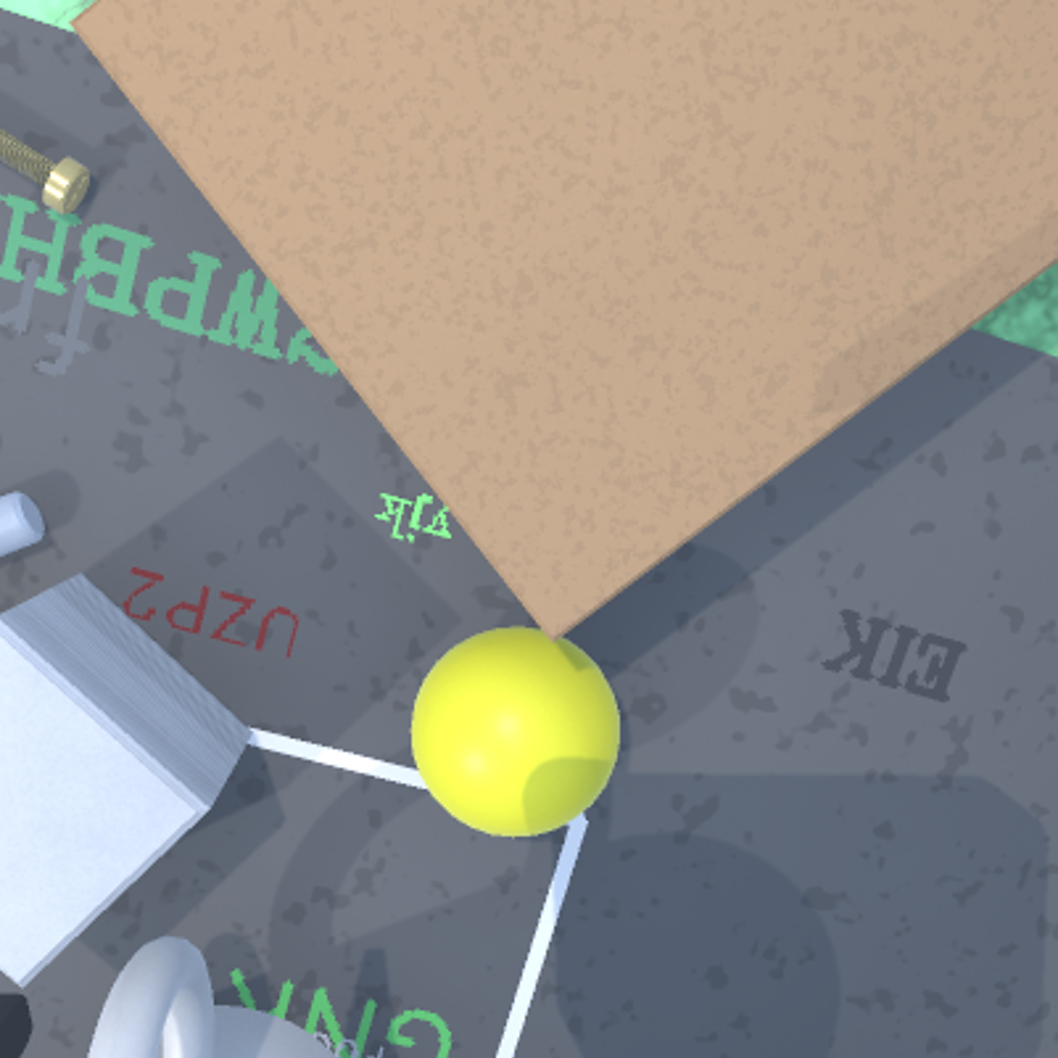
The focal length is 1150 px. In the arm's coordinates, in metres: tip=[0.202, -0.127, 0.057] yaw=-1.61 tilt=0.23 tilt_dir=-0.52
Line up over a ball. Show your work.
Ball: at (515, 732)
Where the gripper would land: (508, 703)
Gap right in the image ≈ 0.001 m
Gap up in the image ≈ -0.004 m
Image right, in the arm's axes = (cos(yaw), sin(yaw)) = (cos(-1.61), sin(-1.61)) = (-0.039, -0.999)
Image up, in the arm's axes = (-sin(yaw), cos(yaw)) = (0.999, -0.039)
Move = gap right × image right + gap up × image up = 0.001 × (-0.039, -0.999) + (-0.004) × (0.999, -0.039) = (-0.004, -0.001) m
Target = tip + move = (0.202, -0.127) + (-0.004, -0.001) = (0.198, -0.128) m
Length of the move = √((-0.004)² + (-0.001)²) = 0.004 m
Lined up before moving (within 0.02 m)? 0.004 < 0.02, so yes
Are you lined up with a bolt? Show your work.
Bolt: at (17, 156)
Where the gripper would land: (508, 703)
Gap right in the image ≈ -0.087 m
Gap up in the image ≈ 0.093 m
Image right, in the arm's axes = (cos(yaw), sin(yaw)) = (cos(-1.61), sin(-1.61)) = (-0.039, -0.999)
Image up, in the arm's axes = (-sin(yaw), cos(yaw)) = (0.999, -0.039)
Move = gap right × image right + gap up × image up = -0.087 × (-0.039, -0.999) + 0.093 × (0.999, -0.039) = (0.096, 0.083) m
Target = tip + move = (0.202, -0.127) + (0.096, 0.083) = (0.298, -0.044) m
Length of the move = √(0.096² + 0.083²) = 0.127 m
Lined up (within 0.02 m)? 0.127 ≥ 0.02, so no
